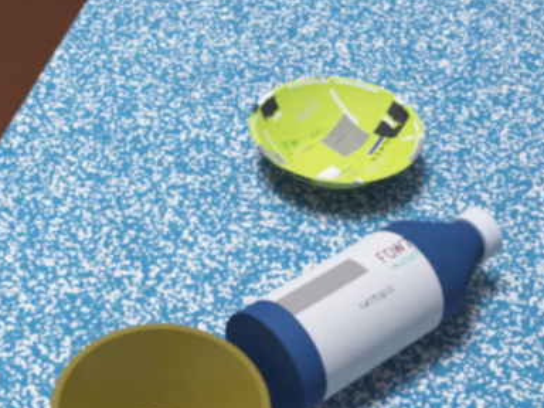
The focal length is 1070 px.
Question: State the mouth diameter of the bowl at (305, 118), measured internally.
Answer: roughly 10 cm

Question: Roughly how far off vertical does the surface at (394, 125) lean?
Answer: roughly 43 deg

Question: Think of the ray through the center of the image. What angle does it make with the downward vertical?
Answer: roughly 49 deg

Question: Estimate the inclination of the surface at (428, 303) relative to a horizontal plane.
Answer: roughly 65 deg

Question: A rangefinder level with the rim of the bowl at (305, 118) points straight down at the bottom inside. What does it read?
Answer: roughly 3 cm

